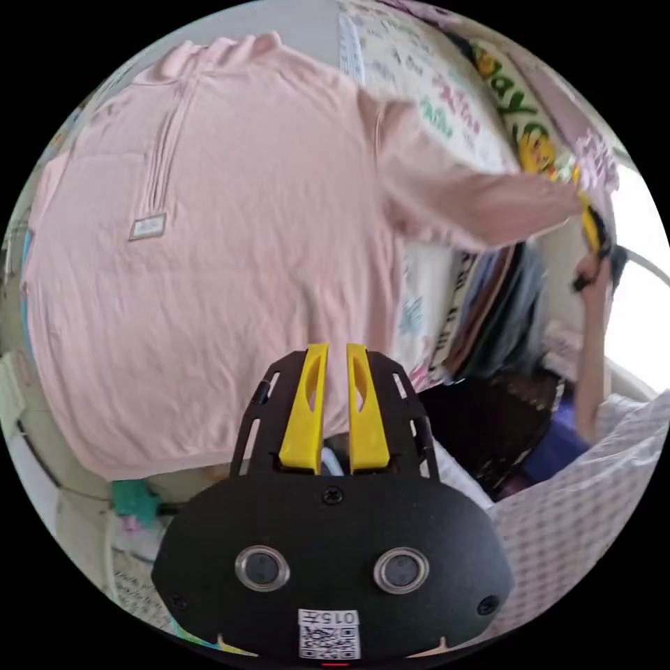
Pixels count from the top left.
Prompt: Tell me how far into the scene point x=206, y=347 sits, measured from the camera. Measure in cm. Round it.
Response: roughly 21 centimetres

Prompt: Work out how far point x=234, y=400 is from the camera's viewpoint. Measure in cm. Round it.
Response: roughly 24 centimetres

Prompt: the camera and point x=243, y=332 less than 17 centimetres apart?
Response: nope

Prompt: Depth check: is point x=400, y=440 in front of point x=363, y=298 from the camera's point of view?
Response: yep

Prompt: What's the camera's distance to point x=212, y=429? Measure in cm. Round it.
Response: roughly 23 centimetres

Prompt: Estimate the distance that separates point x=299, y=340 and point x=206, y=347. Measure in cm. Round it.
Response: roughly 12 centimetres

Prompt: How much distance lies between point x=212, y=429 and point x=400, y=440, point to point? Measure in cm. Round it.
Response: roughly 28 centimetres

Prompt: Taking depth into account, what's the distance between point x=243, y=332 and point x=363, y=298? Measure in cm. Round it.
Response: roughly 18 centimetres

